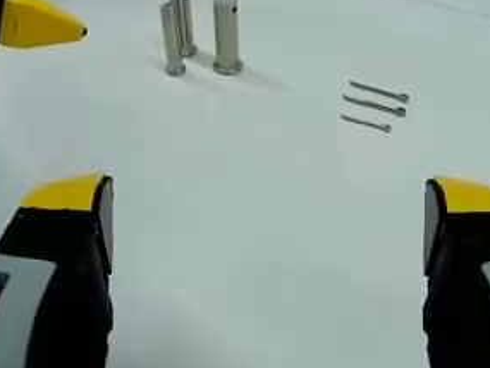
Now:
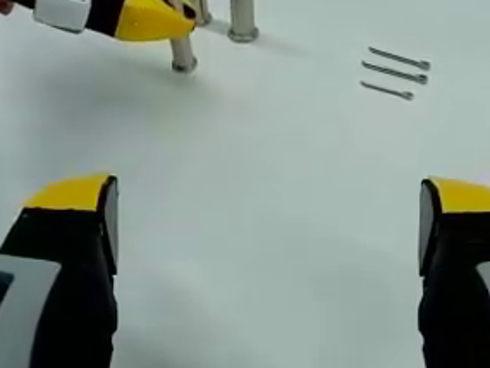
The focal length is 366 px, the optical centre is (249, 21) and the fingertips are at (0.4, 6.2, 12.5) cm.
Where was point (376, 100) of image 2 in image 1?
[356, 132]
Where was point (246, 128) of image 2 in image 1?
[232, 157]
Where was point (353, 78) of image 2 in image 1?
[334, 111]
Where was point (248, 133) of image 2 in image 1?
[232, 162]
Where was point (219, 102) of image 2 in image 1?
[206, 130]
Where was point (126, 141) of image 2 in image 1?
[116, 163]
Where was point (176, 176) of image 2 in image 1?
[164, 198]
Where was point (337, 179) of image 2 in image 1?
[318, 207]
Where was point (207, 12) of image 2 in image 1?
[192, 45]
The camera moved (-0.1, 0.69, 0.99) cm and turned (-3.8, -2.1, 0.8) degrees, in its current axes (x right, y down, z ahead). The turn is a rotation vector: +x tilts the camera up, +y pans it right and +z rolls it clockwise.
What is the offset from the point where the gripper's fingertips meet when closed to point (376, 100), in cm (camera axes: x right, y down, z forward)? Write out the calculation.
Same point in image 1: (356, 132)
Lens distortion: too large to triangulate
Depth by eye ≈ 23.5 cm
Right of the camera ≈ 8.7 cm
Down from the camera ≈ 5.4 cm
Offset = (right, down, depth) - fingertips = (8.7, 5.4, 23.5) - (0.4, 6.2, 12.5) = (8.3, -0.8, 11.0) cm
Between the fingers? no
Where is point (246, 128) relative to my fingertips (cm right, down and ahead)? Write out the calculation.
Same point in image 1: (232, 157)
Lens distortion: small
Corrected for the turn = (232, 157) rotated by (3.8, 2.1, -0.8) degrees = (247, 130)
Shift in y = 130 - 128 = 2 px, too small to triangulate
Depth by eye ≈ 21.8 cm
Right of the camera = (x - centre x) × depth / focal length = (246 - 249) × 21.8 / 366 = -0.2 cm
Down from the camera = (y - centre y) × depth / focal length = (128 - 21) × 21.8 / 366 = 6.4 cm
Offset = (right, down, depth) - fingertips = (-0.2, 6.4, 21.8) - (0.4, 6.2, 12.5) = (-0.6, 0.2, 9.3) cm
Between the fingers? no
